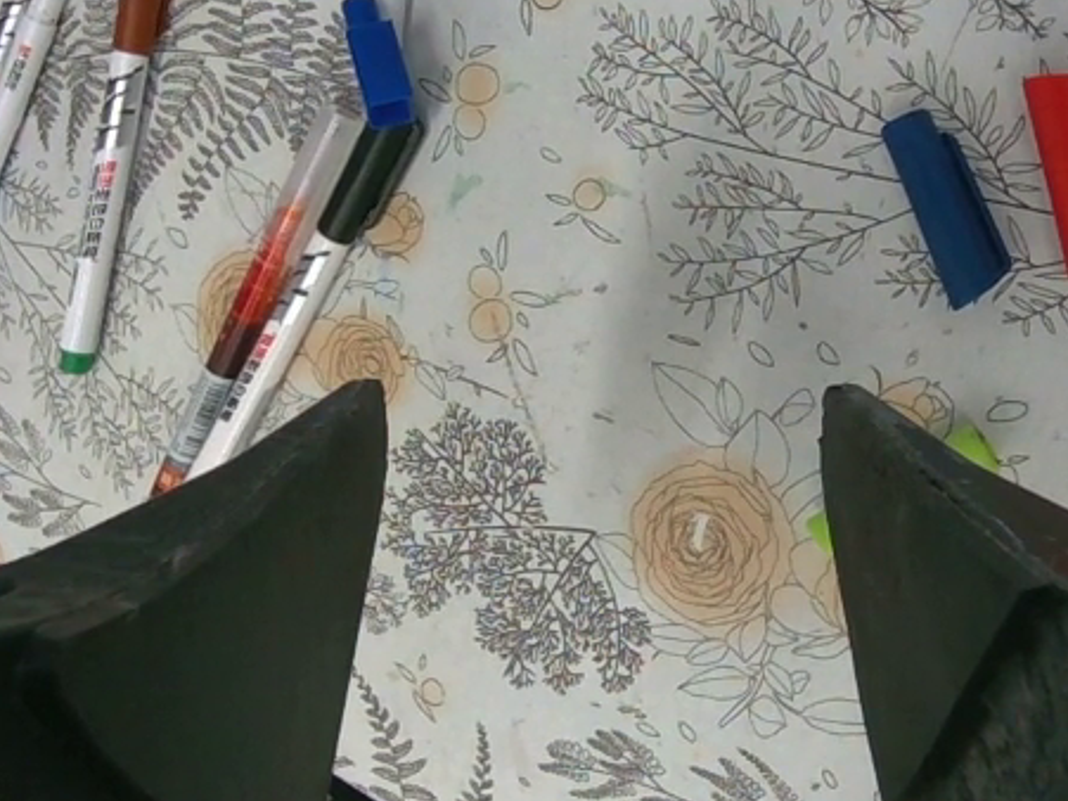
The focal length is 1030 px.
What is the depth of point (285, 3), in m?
0.288
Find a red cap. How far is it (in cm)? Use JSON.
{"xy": [1062, 95], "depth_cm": 20.3}
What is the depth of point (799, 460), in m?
0.235
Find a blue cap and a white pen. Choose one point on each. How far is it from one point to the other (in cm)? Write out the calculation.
Blue cap: at (950, 212), depth ~ 21.2 cm
White pen: at (3, 119), depth ~ 32.5 cm
Difference across the image ~ 26.6 cm
Depth difference = 32.5 - 21.2 = 11.3 cm
Distance = sqrt(difference across the image**2 + depth difference**2) = sqrt(26.6**2 + 11.3**2) = 28.9 cm
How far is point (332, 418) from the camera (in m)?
0.126
